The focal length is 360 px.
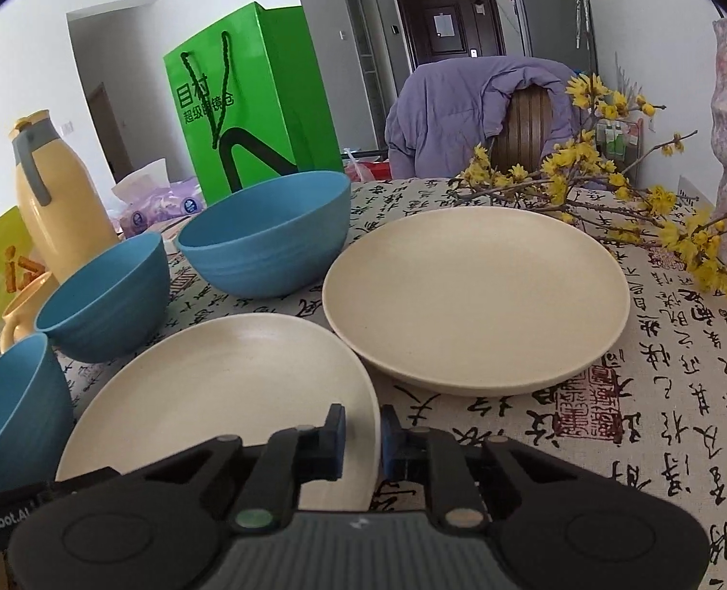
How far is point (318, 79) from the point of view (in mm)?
381

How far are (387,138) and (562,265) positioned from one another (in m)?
0.883

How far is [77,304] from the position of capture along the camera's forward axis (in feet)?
0.939

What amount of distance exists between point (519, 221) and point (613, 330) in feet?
0.463

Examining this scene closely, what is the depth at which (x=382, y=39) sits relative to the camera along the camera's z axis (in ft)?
10.689

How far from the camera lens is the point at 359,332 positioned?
0.696 feet

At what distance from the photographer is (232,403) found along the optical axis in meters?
0.184

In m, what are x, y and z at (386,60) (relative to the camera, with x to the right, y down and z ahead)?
(0.257, -2.663, 3.404)

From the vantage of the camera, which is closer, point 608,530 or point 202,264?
point 608,530

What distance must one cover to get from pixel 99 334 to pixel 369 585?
0.275 m

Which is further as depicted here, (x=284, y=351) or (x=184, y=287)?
(x=184, y=287)

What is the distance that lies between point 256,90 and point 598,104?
1.069ft

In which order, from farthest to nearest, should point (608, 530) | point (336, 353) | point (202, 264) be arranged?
point (202, 264)
point (336, 353)
point (608, 530)

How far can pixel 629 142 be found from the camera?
124.9cm

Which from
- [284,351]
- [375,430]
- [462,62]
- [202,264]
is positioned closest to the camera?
[375,430]

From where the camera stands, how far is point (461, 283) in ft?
0.836

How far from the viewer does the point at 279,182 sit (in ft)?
1.108

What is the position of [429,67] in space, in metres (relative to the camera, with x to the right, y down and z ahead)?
(0.183, -0.647, 0.850)

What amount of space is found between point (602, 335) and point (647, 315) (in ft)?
0.228

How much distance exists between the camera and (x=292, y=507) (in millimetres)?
59

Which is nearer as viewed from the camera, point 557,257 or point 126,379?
point 126,379

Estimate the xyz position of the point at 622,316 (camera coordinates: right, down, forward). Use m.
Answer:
(0.140, 0.008, 0.156)

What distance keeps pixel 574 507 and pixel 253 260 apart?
22.2 cm
